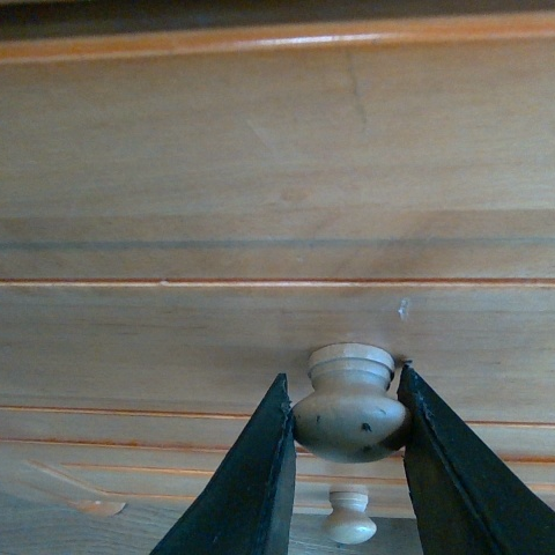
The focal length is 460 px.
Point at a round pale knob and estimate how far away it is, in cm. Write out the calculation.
Pixel: (348, 525)
Edges: (327, 518), (369, 518)
Size in pixels = 369 - 327 = 42 px
Physical size ~ 1.9 cm
Depth = focal length * physical size / size in pixels = 460 * 1.9 / 42 = 20.8 cm
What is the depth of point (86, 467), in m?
0.200
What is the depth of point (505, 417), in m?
0.117
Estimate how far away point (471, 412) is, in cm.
11.6
